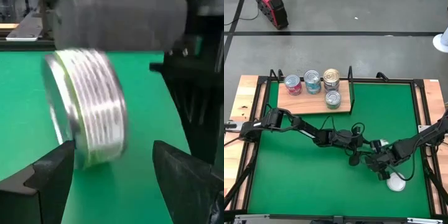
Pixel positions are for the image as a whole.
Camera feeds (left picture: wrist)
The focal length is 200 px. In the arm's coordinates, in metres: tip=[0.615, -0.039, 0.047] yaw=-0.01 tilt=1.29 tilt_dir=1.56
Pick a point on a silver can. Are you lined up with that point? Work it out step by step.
Silver can: at (85, 109)
Going straight down, the gripper lands at: (110, 197)
Gap right in the image ≈ -0.016 m
Gap up in the image ≈ 0.015 m
Image right, in the arm's axes = (cos(yaw), sin(yaw)) = (cos(-0.01), sin(-0.01)) = (1.000, -0.010)
Image up, in the arm's axes = (-sin(yaw), cos(yaw)) = (0.010, 1.000)
Move = gap right × image right + gap up × image up = -0.016 × (1.000, -0.010) + 0.015 × (0.010, 1.000) = (-0.016, 0.015) m
Goal = tip + move = (0.615, -0.039) + (-0.016, 0.015) = (0.599, -0.024) m
Distance to move = √((-0.016)² + 0.015²) = 0.022 m
Lined up (within 0.02 m)? 0.022 ≥ 0.02, so no
